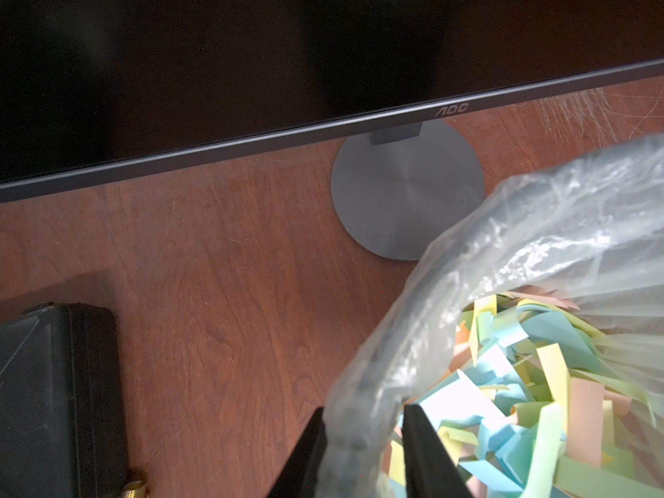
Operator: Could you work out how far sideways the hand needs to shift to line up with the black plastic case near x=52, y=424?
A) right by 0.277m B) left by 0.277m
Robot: B
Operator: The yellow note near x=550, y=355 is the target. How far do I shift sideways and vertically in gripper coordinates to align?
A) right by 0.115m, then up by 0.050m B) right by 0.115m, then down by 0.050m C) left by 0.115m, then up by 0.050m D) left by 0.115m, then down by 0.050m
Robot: B
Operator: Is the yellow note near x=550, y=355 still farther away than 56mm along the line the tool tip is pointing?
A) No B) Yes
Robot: B
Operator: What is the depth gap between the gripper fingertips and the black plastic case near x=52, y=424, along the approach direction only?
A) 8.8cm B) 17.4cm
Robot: A
